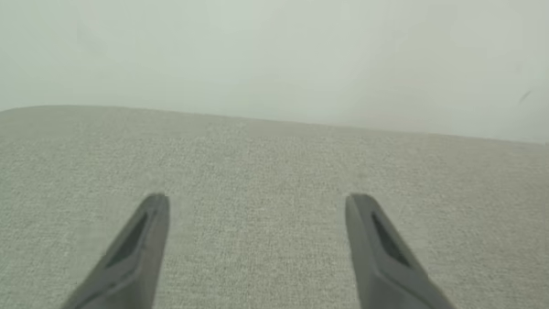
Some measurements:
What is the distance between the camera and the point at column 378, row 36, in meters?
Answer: Around 0.547m.
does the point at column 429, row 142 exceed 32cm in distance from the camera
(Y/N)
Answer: Y
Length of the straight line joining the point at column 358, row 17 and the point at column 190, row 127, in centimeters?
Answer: It's about 26.3cm.
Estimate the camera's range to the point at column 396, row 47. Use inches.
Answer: Around 21.8in.
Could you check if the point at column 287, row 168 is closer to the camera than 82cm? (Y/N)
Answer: Y
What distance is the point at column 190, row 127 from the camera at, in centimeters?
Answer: I'd estimate 39.5cm.
